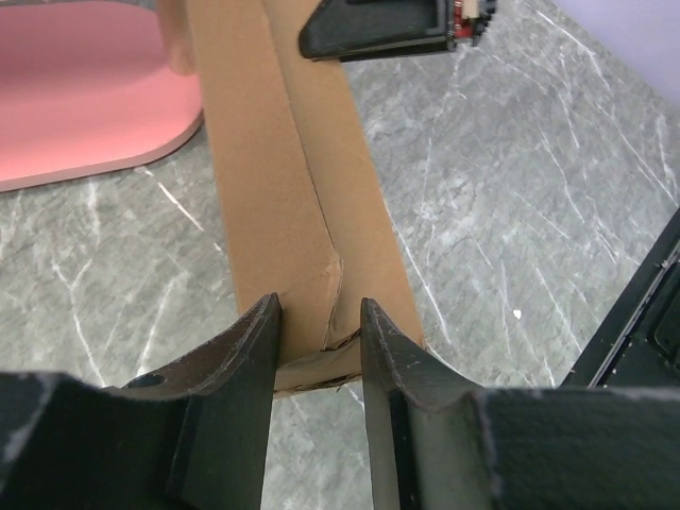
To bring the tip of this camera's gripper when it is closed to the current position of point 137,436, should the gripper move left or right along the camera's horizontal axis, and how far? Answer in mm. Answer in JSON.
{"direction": "left", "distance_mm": 18}

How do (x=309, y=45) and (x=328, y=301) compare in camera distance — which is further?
(x=309, y=45)

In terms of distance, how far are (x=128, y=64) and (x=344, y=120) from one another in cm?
27.6

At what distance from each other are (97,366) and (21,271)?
99 millimetres

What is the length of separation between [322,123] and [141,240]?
222 millimetres

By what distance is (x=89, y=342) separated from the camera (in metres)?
0.322

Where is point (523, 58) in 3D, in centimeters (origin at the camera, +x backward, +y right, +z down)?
(-54.0, 24.2, -26.1)

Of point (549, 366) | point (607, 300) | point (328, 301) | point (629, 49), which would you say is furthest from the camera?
point (629, 49)

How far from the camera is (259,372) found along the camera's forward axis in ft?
0.342

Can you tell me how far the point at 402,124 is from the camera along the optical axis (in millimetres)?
459

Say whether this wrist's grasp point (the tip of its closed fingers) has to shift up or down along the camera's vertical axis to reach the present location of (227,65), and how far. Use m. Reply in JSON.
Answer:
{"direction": "up", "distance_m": 0.113}

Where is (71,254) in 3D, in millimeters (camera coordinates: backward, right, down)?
(-341, -221, -3)

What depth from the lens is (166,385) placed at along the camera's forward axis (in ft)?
0.233

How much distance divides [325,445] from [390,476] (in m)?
0.287

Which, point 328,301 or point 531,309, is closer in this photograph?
point 328,301

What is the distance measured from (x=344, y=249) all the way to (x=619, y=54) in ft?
2.075

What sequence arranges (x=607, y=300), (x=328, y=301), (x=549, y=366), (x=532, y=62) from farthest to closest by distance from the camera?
(x=532, y=62) → (x=607, y=300) → (x=549, y=366) → (x=328, y=301)

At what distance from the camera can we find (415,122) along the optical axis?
0.464 metres

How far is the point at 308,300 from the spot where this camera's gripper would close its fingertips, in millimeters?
9

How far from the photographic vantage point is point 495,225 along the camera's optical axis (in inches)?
17.28

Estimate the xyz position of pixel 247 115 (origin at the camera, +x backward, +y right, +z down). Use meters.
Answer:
(-0.192, -0.042, -0.066)

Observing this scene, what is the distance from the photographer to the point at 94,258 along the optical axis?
0.344 meters

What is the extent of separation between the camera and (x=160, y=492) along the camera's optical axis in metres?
0.057

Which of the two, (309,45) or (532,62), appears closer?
(309,45)

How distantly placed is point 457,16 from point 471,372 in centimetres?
29.2

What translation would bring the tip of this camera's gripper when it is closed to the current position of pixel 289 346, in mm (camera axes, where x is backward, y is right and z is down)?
(-6, -12, 16)

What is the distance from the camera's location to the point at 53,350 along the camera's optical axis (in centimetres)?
31.5
